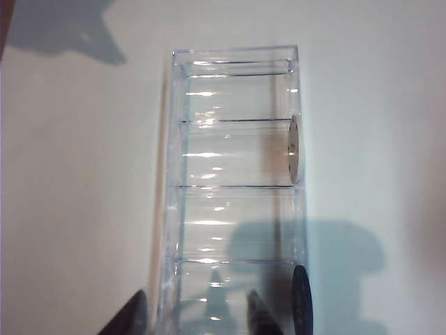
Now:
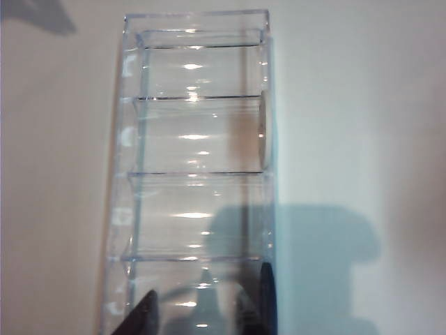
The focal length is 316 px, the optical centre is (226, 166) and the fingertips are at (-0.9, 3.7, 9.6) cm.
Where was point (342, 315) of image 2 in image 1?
[355, 316]
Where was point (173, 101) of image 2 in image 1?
[212, 123]
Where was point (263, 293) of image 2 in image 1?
[297, 293]
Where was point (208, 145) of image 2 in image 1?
[243, 161]
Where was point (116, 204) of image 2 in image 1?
[164, 213]
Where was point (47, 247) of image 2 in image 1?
[104, 248]
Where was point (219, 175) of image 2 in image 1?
[253, 188]
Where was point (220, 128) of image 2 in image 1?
[253, 147]
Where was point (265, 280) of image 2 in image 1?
[300, 281]
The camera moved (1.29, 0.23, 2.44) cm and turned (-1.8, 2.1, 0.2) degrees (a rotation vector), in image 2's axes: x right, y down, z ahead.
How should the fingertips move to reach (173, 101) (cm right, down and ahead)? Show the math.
Match in image 1: (212, 123)
Lens distortion: small
Without the rotation = (212, 123) rotated by (1.8, -2.1, -0.2) degrees = (200, 113)
Parallax in x = 200 − 173 = 27 px
Pixels from centre = 200 − 226 = -26 px
Depth = (focal length × move right − pixels from centre × move ahead) ÷ parallax = (316 × 1.29 − (-26) × 2.44) ÷ 27 = (407.64 − (-63.44)) ÷ 27 = 471.08 ÷ 27 = 17.4 cm
Right of the camera = (x − centre x) × depth ÷ focal length = (173 − 226) × 17.4 ÷ 316 = -2.9 cm
Down from the camera = (y − centre y) × depth ÷ focal length = (101 − 166) × 17.4 ÷ 316 = -3.6 cm
Offset = (right, down, depth) − fingertips = (-2.9, -3.6, 17.4) − (-0.9, 3.7, 9.6) = (-2.0, -7.3, 7.8) cm
Is that point where the fingertips would close? no
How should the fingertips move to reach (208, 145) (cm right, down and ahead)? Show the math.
Match in image 1: (243, 161)
Lens distortion: small
Without the rotation = (243, 161) rotated by (1.8, -2.1, -0.2) degrees = (231, 151)
Parallax in x = 231 − 208 = 23 px
Pixels from centre = 231 − 226 = 5 px
Depth = (focal length × move right − pixels from centre × move ahead) ÷ parallax = (316 × 1.29 − 5 × 2.44) ÷ 23 = (407.64 − 12.2) ÷ 23 = 395.44 ÷ 23 = 17.2 cm
Right of the camera = (x − centre x) × depth ÷ focal length = (208 − 226) × 17.2 ÷ 316 = -1.0 cm
Down from the camera = (y − centre y) × depth ÷ focal length = (145 − 166) × 17.2 ÷ 316 = -1.1 cm
Offset = (right, down, depth) − fingertips = (-1.0, -1.1, 17.2) − (-0.9, 3.7, 9.6) = (-0.1, -4.8, 7.6) cm
Is that point where the fingertips would close? no
